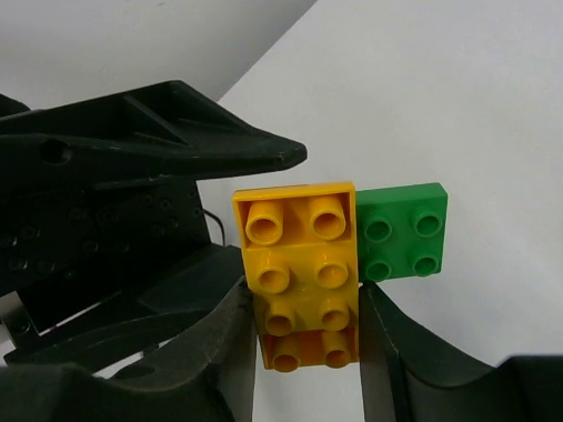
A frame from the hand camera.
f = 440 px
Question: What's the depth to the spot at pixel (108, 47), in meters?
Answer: about 0.665 m

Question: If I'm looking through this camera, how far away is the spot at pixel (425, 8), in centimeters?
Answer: about 50.3 cm

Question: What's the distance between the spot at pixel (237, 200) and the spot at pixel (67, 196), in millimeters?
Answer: about 96 mm

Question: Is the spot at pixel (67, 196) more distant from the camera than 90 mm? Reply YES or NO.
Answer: YES

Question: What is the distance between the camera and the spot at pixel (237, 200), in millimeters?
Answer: about 114 mm

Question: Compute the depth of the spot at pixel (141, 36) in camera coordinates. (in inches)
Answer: about 26.4 in

